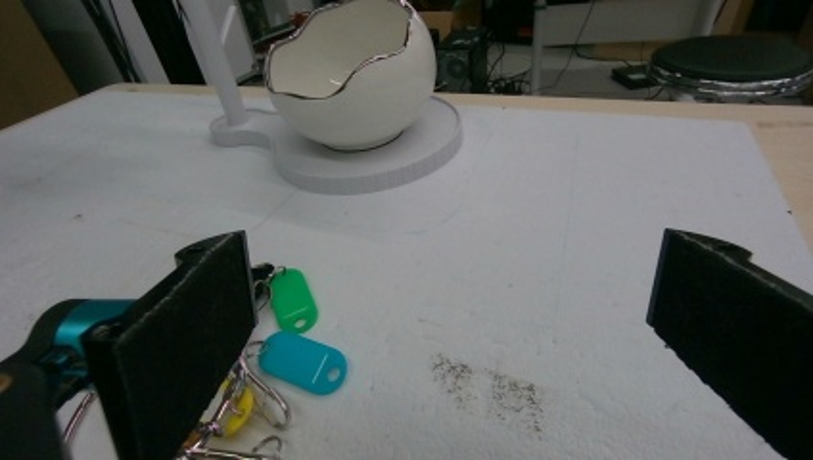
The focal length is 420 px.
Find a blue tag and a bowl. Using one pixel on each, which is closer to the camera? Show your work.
Blue tag: at (298, 359), depth ≈ 19.5 cm
Bowl: at (321, 68), depth ≈ 36.6 cm
Compare the depths: 19.5 < 36.6
Closer: blue tag
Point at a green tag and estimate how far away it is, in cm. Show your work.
Location: (294, 309)
Edge pixels: (272, 310), (309, 294)
Size in pixels = √((309 - 272)² + (310 - 294)²) = 40 px
True size ≈ 2.1 cm
Distance from the camera = focal length · true size / size in pixels = 420 · 2.1 / 40 = 22.1 cm
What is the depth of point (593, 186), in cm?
28.8
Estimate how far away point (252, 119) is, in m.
0.42
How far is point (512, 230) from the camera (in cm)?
26.1
